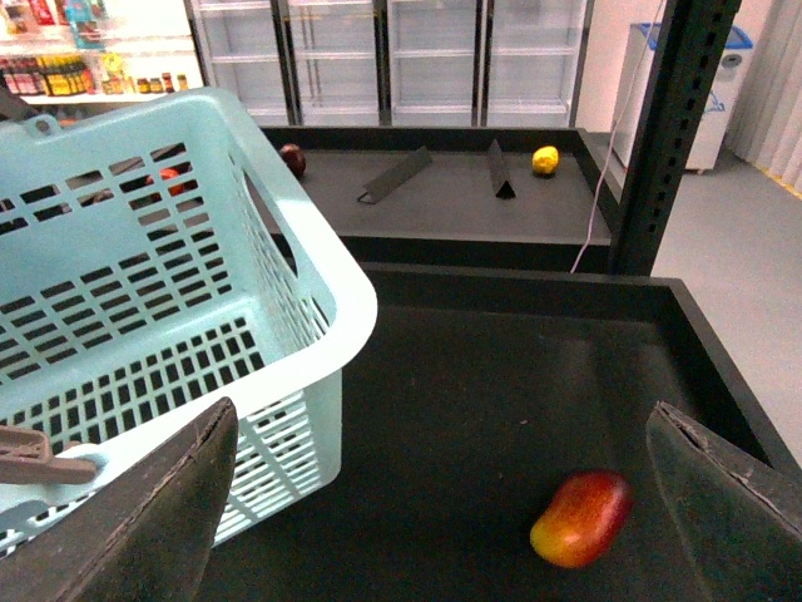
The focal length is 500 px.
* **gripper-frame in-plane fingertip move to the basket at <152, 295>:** 0.23 m left, then 0.14 m down.
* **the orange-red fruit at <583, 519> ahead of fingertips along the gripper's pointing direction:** 0.22 m.
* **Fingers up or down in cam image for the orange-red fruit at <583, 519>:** Down.
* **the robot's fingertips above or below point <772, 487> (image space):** Above.
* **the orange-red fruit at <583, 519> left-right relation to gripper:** Right.
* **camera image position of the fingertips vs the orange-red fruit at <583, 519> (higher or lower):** Higher.
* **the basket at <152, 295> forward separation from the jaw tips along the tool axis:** 0.31 m.
